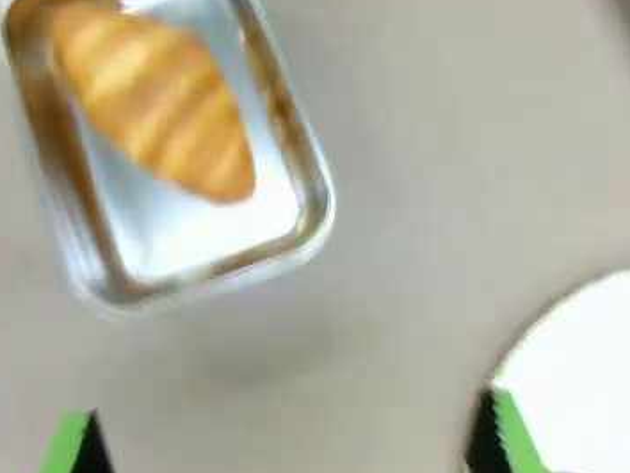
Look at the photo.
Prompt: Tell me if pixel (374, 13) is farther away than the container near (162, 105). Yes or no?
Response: yes

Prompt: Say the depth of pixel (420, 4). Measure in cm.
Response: about 35.2 centimeters

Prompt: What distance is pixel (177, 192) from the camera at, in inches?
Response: about 13.4 inches

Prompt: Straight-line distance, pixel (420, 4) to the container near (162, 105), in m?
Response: about 0.160 meters

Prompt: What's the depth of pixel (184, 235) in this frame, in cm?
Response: about 34.1 centimeters

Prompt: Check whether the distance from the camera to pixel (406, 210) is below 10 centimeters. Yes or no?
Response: no

